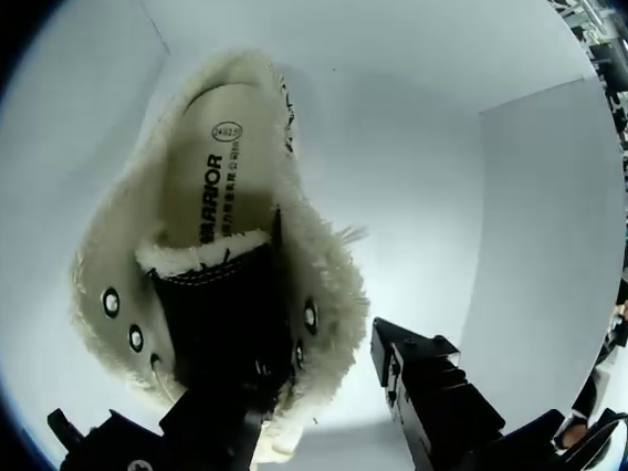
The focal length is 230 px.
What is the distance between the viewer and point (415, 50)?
11.2cm

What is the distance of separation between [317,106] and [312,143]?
0.088 feet

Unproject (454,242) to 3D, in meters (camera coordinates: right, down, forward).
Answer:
(0.115, 0.006, 0.167)

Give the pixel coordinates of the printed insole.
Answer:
(208, 188)

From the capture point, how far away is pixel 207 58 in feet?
0.379

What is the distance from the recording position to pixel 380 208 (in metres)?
0.151

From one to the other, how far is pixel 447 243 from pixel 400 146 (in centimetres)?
8.5

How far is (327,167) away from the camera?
141 mm

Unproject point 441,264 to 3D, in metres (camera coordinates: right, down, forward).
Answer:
(0.101, 0.023, 0.166)

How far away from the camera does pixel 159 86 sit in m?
0.111

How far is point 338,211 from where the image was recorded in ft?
0.476

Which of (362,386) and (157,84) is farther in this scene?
(362,386)

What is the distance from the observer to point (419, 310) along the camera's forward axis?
0.165 metres

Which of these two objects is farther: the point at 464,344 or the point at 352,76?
the point at 464,344

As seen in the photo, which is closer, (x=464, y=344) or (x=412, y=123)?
(x=412, y=123)

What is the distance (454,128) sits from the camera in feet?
0.523

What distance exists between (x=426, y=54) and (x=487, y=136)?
10.6 cm

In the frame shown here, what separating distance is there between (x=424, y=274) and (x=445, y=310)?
0.149ft
